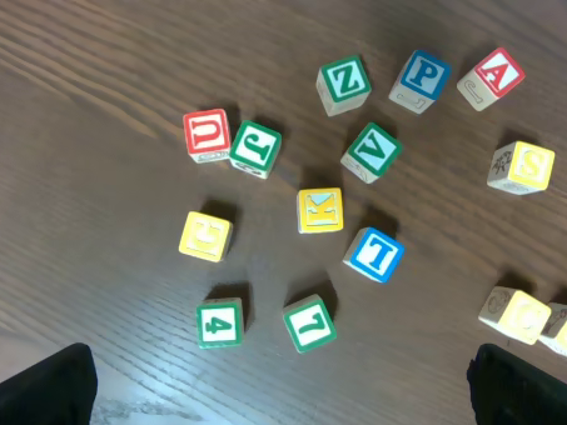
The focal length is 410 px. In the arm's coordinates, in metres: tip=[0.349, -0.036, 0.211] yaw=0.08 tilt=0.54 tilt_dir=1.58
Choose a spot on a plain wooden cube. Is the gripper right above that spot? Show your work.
Plain wooden cube: pixel (515, 313)
Spot straight below the gripper: (264, 293)
Offset right in the picture ~ 0.178 m
Offset up in the picture ~ -0.009 m
Picture right, in the arm's axes = (cos(yaw), sin(yaw)) = (cos(0.08), sin(0.08)) = (0.997, 0.080)
Picture up, in the arm's axes = (-sin(yaw), cos(yaw)) = (-0.080, 0.997)
Move = offset right * picture right + offset up * picture up = 0.178 * (0.997, 0.080) + (-0.009) * (-0.080, 0.997) = (0.178, 0.005) m
Goal = tip + move = (0.349, -0.036) + (0.178, 0.005) = (0.527, -0.031) m
Distance to move = sqrt(0.178**2 + 0.005**2) = 0.178 m
Lined up (within 0.02 m)? 0.178 >= 0.02, so no
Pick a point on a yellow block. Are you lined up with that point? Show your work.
Yellow block: pixel (205, 233)
Spot straight below the gripper: (264, 293)
Offset right in the picture ~ -0.042 m
Offset up in the picture ~ 0.044 m
Picture right, in the arm's axes = (cos(yaw), sin(yaw)) = (cos(0.08), sin(0.08)) = (0.997, 0.080)
Picture up, in the arm's axes = (-sin(yaw), cos(yaw)) = (-0.080, 0.997)
Move = offset right * picture right + offset up * picture up = -0.042 * (0.997, 0.080) + 0.044 * (-0.080, 0.997) = (-0.045, 0.041) m
Goal = tip + move = (0.349, -0.036) + (-0.045, 0.041) = (0.304, 0.005) m
Distance to move = sqrt((-0.045)**2 + 0.041**2) = 0.061 m
Lined up (within 0.02 m)? 0.061 >= 0.02, so no
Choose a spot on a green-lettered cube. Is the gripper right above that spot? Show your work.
Green-lettered cube: pixel (374, 149)
Spot straight below the gripper: (264, 293)
Offset right in the picture ~ 0.077 m
Offset up in the picture ~ 0.106 m
Picture right, in the arm's axes = (cos(yaw), sin(yaw)) = (cos(0.08), sin(0.08)) = (0.997, 0.080)
Picture up, in the arm's axes = (-sin(yaw), cos(yaw)) = (-0.080, 0.997)
Move = offset right * picture right + offset up * picture up = 0.077 * (0.997, 0.080) + 0.106 * (-0.080, 0.997) = (0.068, 0.112) m
Goal = tip + move = (0.349, -0.036) + (0.068, 0.112) = (0.417, 0.076) m
Distance to move = sqrt(0.068**2 + 0.112**2) = 0.131 m
Lined up (within 0.02 m)? 0.131 >= 0.02, so no
